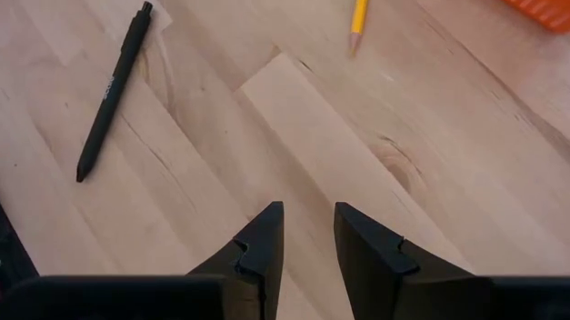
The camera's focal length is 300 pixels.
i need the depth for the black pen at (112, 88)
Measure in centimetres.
The depth is 22.0 cm.
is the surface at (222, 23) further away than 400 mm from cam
No.
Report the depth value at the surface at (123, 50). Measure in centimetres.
I'd say 22.4 cm.
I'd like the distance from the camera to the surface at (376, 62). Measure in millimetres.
About 201 mm from the camera.
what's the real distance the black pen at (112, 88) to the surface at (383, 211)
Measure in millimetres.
That's roughly 211 mm.
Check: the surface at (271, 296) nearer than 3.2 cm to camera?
No.
